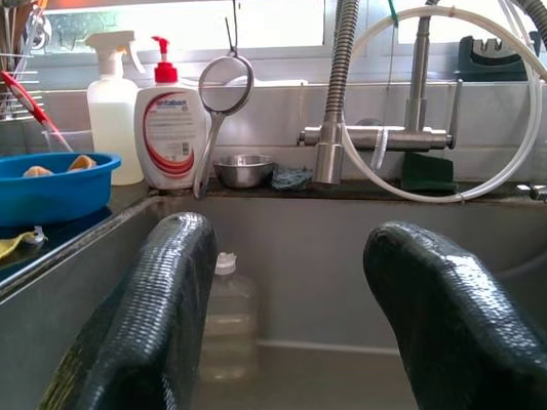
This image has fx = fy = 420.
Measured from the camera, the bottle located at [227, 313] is 501 millimetres away.
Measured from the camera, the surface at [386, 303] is 95 millimetres away.
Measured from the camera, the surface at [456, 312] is 63 millimetres away.
